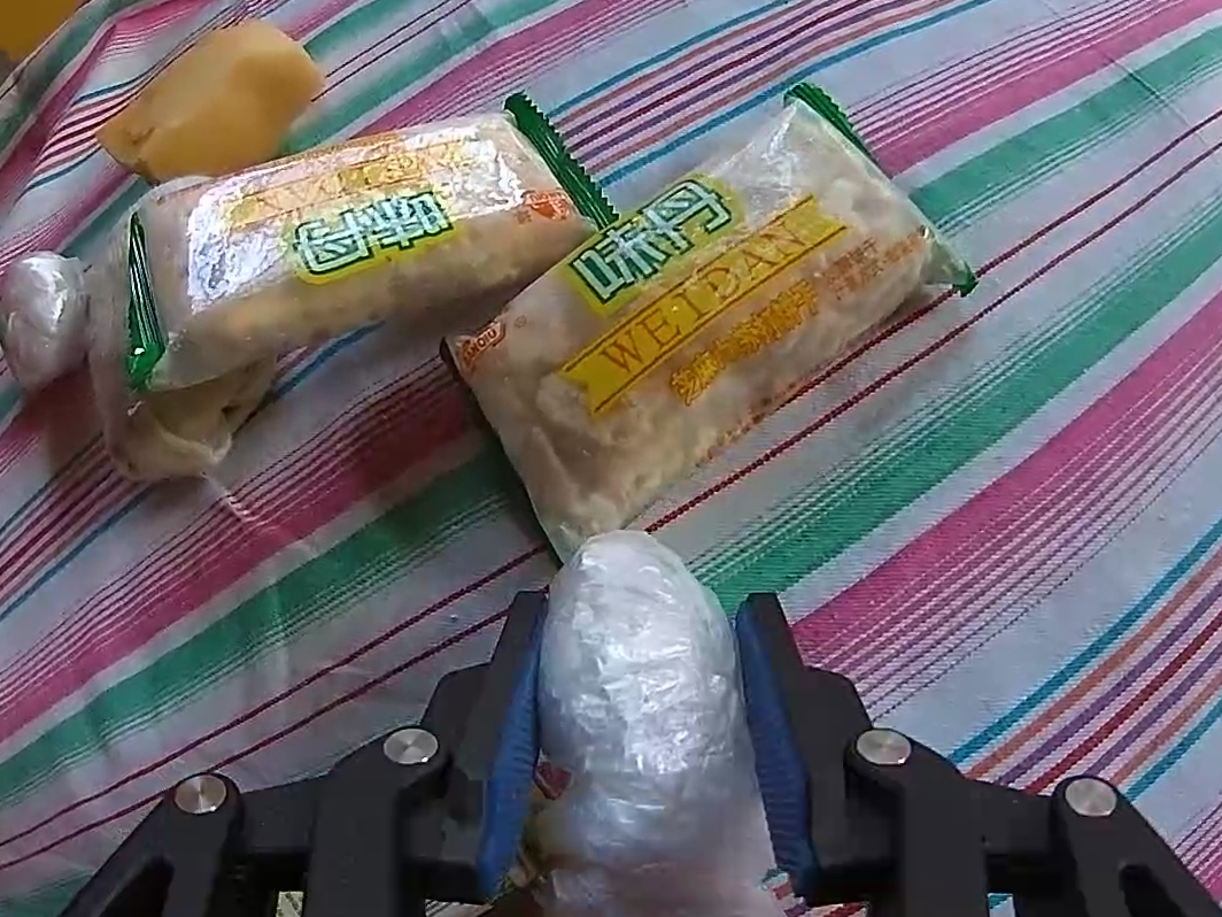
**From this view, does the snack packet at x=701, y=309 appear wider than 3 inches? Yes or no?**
No

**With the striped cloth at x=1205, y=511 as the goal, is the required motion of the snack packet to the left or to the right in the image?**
Right

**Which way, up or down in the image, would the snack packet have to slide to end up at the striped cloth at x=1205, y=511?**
Down

